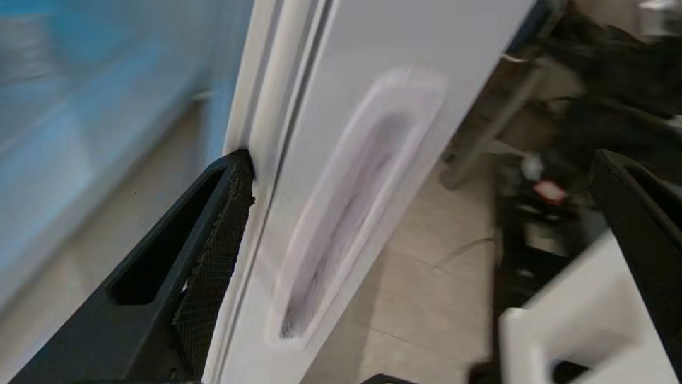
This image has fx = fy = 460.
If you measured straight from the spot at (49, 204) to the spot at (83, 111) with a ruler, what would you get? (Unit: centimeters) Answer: 10.5 centimeters.
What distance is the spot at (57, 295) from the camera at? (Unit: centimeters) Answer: 36.8 centimeters.
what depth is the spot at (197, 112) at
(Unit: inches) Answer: 20.9 inches.
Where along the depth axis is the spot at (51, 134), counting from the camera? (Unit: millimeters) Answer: 405 millimeters.
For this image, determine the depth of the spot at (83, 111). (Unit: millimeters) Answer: 430 millimeters.
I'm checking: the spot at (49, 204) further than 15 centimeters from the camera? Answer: Yes.
